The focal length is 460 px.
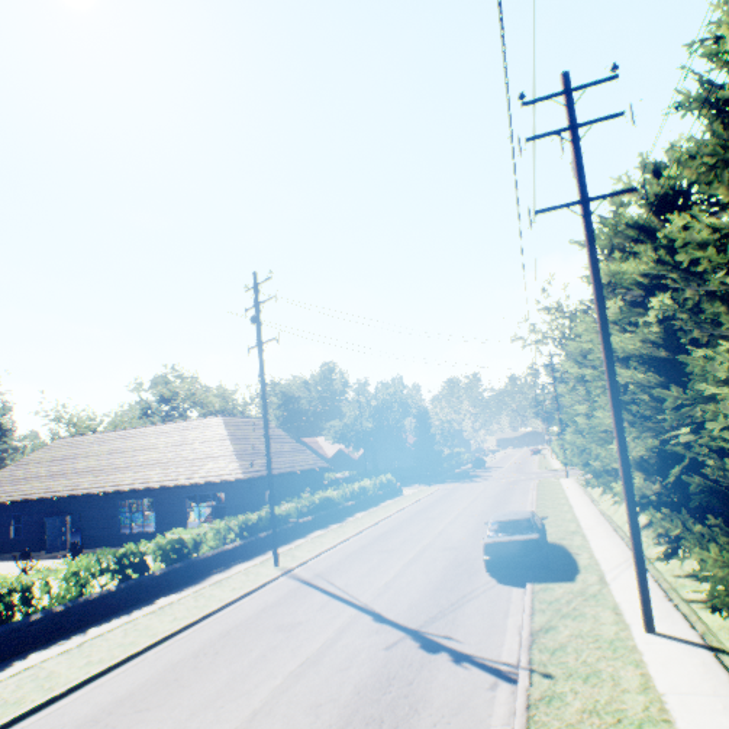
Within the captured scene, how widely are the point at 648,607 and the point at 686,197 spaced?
9.94 m

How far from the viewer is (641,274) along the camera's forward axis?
11.7 m

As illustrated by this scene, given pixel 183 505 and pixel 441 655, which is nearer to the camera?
pixel 441 655

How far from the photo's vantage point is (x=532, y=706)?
21.1 feet

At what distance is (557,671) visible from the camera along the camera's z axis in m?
7.31

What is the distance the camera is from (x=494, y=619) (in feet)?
33.4

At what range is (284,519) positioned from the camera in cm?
2664

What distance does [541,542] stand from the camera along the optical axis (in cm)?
1292

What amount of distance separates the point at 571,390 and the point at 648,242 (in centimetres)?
2282

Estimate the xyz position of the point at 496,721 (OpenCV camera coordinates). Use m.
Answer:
(1.98, 5.35, 6.38)

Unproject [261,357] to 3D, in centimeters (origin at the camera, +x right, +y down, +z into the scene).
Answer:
(-416, -17, 1954)

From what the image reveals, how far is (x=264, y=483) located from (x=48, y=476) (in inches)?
658

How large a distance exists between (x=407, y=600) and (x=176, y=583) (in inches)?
362

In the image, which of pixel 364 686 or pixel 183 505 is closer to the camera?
pixel 364 686

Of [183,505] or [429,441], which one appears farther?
[429,441]

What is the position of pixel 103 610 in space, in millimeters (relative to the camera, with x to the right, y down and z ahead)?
(-7788, 7483, 13951)

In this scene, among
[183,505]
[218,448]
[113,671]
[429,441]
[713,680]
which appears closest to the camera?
[713,680]

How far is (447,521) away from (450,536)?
4.49 metres

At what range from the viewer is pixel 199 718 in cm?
759

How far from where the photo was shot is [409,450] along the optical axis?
68425mm

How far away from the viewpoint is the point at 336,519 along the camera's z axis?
2930 centimetres

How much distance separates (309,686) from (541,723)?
4221 mm

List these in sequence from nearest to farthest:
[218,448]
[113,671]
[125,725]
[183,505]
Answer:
1. [125,725]
2. [113,671]
3. [183,505]
4. [218,448]
